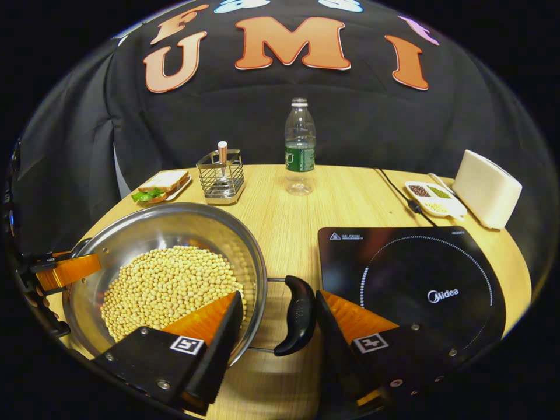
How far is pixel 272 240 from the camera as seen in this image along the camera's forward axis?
11.62 inches

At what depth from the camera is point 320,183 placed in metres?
0.47

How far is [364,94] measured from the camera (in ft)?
1.54

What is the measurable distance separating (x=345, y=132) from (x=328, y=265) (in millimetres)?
560

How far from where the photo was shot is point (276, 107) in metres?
0.54

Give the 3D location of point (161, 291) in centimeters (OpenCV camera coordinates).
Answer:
(-14.8, 11.4, 17.9)

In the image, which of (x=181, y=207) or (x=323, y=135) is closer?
(x=181, y=207)

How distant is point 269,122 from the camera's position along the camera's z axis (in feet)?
1.91

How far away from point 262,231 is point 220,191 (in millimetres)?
168

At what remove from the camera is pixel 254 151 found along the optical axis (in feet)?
2.16

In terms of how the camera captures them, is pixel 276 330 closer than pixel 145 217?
Yes

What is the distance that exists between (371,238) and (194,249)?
9.49 inches

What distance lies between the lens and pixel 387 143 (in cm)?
56.8

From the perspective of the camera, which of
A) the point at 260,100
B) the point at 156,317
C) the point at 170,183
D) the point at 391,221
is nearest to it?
the point at 156,317

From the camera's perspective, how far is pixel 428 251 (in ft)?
0.62

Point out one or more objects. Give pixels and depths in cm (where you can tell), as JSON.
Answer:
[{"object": "cooktop", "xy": [409, 274], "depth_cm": 16.4}, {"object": "white toaster", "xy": [487, 186]}, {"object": "pot", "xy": [167, 224], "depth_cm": 24.8}, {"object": "wire holder", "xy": [220, 175]}, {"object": "clear bottle", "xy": [300, 146]}]

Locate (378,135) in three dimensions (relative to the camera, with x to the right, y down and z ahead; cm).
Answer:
(35.3, -30.2, 55.6)

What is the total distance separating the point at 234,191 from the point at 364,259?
12.05 inches
